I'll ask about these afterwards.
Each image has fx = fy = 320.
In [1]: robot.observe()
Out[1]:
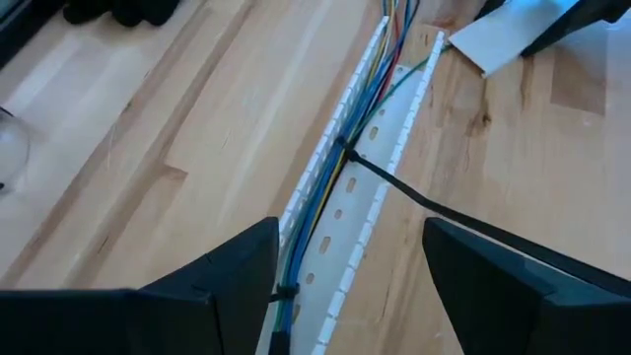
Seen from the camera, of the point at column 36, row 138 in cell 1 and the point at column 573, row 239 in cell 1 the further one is the point at column 36, row 138 in cell 1.
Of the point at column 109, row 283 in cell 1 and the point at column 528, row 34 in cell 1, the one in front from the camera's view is the point at column 109, row 283 in cell 1.
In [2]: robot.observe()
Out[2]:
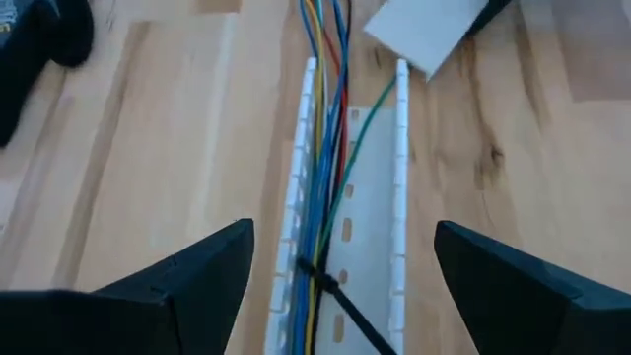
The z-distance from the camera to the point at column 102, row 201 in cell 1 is 0.260 m.
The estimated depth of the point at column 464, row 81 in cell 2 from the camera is 0.207 m.
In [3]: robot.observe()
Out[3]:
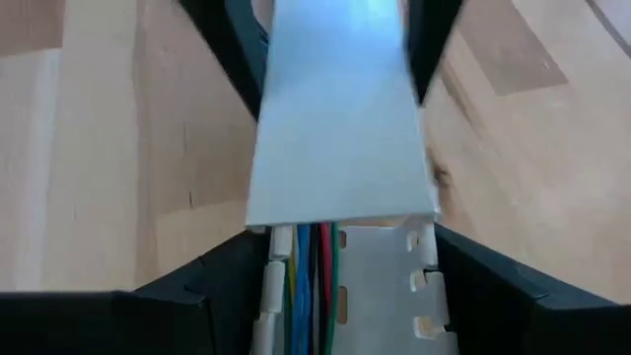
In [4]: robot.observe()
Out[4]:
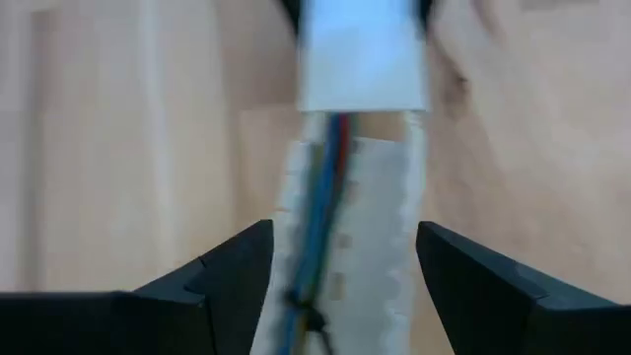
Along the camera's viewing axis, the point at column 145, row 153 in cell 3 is 0.153 m out.
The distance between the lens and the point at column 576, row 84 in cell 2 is 0.197 m.
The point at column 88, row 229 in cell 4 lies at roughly 0.181 m from the camera.
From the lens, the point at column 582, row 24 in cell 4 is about 0.189 m away.
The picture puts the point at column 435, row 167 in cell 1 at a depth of 0.259 m.
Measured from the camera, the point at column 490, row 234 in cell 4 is 0.165 m away.
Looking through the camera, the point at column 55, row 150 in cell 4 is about 0.195 m away.
